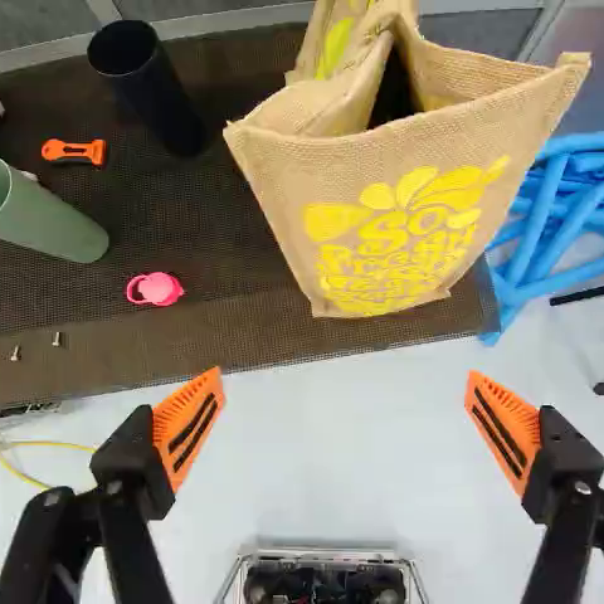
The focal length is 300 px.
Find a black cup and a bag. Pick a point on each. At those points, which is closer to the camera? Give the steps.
Black cup: pixel (145, 84), depth: about 36.2 cm
Bag: pixel (391, 222), depth: about 23.3 cm
Depths: 23.3 < 36.2
Answer: bag
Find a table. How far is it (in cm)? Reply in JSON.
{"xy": [95, 339], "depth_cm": 46.0}
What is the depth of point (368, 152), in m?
0.17
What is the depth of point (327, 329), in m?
0.47
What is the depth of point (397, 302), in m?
0.41
